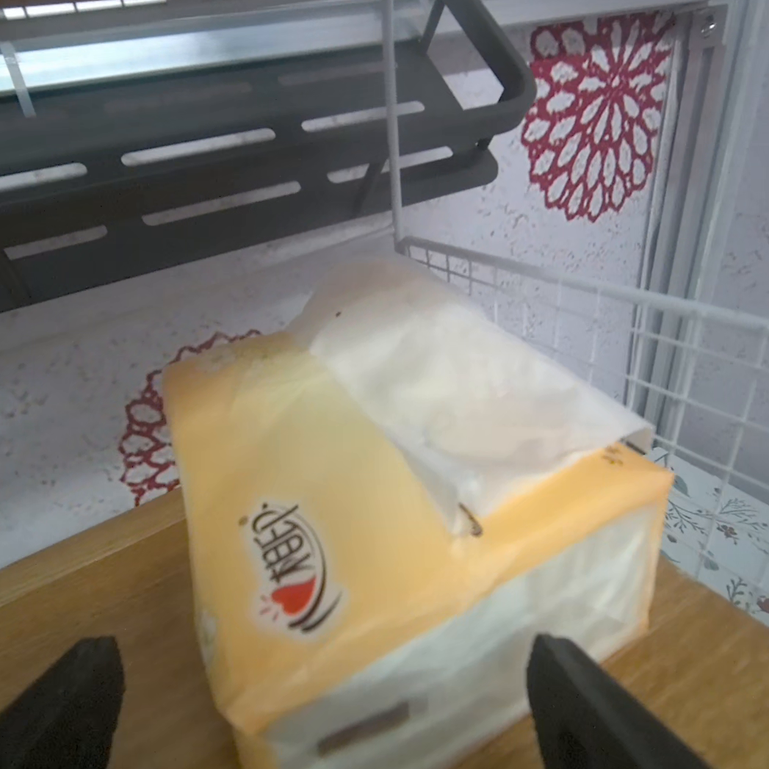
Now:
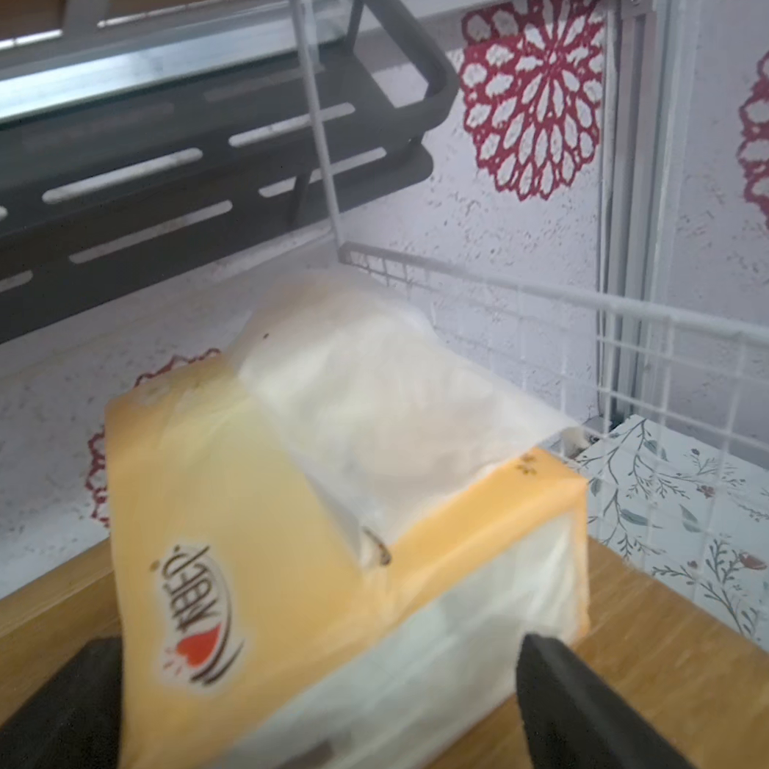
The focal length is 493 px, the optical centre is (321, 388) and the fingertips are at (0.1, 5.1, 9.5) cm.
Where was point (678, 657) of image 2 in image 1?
[735, 664]
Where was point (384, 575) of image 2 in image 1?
[476, 546]
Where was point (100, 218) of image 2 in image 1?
[176, 184]
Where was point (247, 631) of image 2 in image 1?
[342, 585]
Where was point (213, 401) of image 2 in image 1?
[285, 372]
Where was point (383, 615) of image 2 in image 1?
[474, 584]
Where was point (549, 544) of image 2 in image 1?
[629, 535]
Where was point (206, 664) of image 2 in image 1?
[302, 613]
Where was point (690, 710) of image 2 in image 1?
[750, 715]
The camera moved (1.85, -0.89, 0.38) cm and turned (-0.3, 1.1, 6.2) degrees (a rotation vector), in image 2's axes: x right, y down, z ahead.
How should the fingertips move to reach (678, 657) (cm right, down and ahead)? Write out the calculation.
Same point in image 1: (735, 664)
Lens distortion: small
With the camera's turn undone = (735, 664) rotated by (0.3, -1.1, -6.2) degrees = (745, 611)
Disparity in x = 745 − 678 = 67 px
Pixels from centre = 745 − 321 = 424 px
Depth = (focal length × move right − pixels from centre × move ahead) / disparity = (493 × 1.85 − 424 × 0.38) / 67 = (912.05 − 161.12) / 67 = 750.93 / 67 = 11.2 cm
Right of the camera ≈ 8.1 cm
Down from the camera ≈ 5.7 cm
Offset = (right, down, depth) − fingertips = (8.1, 5.7, 11.2) − (0.1, 5.1, 9.5) = (8.0, 0.6, 1.7) cm
If I closed now, would that point be between the fingertips? no
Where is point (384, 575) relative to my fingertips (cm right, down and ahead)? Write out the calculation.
Same point in image 1: (476, 546)
Lens distortion: small
With the camera's turn undone = (476, 546) rotated by (0.3, -1.1, -6.2) degrees = (481, 525)
Disparity in x = 481 − 384 = 97 px
Pixels from centre = 481 − 321 = 160 px
Depth = (focal length × move right − pixels from centre × move ahead) / disparity = (493 × 1.85 − 160 × 0.38) / 97 = (912.05 − 60.8) / 97 = 851.25 / 97 = 8.8 cm
Right of the camera ≈ 1.1 cm
Down from the camera ≈ 3.1 cm
Offset = (right, down, depth) − fingertips = (1.1, 3.1, 8.8) − (0.1, 5.1, 9.5) = (1.0, -2.0, -0.7) cm
If I closed now, would that point be between the fingertips? no
